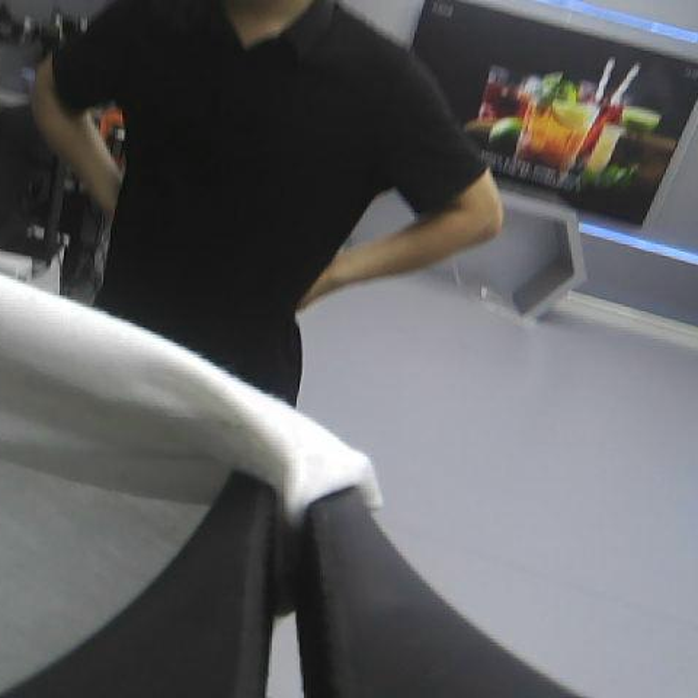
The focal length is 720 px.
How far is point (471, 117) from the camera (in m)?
3.405
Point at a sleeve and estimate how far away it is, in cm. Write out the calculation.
Position in the image: (431, 160)
Endpoints: (381, 157), (453, 114)
Span in the image = √((453 - 381)² + (157 - 114)²) = 84 px
Physical span ≈ 10.3 cm
Depth = focal length · physical span / span in the image = 720 · 10.3 / 84 = 88.3 cm
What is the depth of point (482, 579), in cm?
224.6
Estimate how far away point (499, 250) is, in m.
3.785
